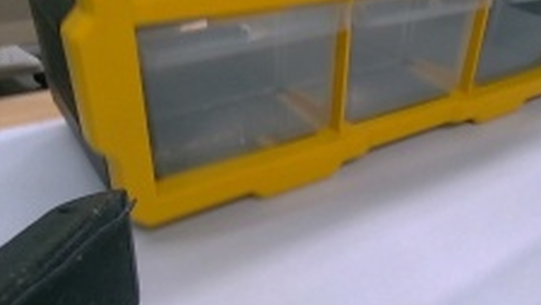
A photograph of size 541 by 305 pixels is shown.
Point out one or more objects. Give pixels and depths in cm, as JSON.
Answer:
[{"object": "drawer box", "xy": [320, 70], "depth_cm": 30.0}]

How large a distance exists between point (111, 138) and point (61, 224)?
159mm

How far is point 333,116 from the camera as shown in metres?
0.319

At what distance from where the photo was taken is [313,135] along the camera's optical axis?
31.9 centimetres

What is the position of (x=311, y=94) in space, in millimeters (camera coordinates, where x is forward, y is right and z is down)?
(305, 24, -33)

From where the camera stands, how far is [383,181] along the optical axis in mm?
322

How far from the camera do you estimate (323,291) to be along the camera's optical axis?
0.241 m

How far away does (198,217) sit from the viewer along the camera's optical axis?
290mm

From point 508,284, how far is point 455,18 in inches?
7.22

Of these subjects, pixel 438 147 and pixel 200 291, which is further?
pixel 438 147

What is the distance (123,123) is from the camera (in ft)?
0.773

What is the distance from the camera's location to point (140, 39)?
227 mm

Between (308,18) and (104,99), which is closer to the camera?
(104,99)

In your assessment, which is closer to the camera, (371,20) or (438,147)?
(371,20)

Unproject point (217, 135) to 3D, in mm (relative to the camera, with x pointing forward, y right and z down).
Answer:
(283, -27, -9)

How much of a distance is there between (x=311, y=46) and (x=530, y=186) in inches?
6.54

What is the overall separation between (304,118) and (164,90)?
0.090 m

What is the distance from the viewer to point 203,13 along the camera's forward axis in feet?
0.778
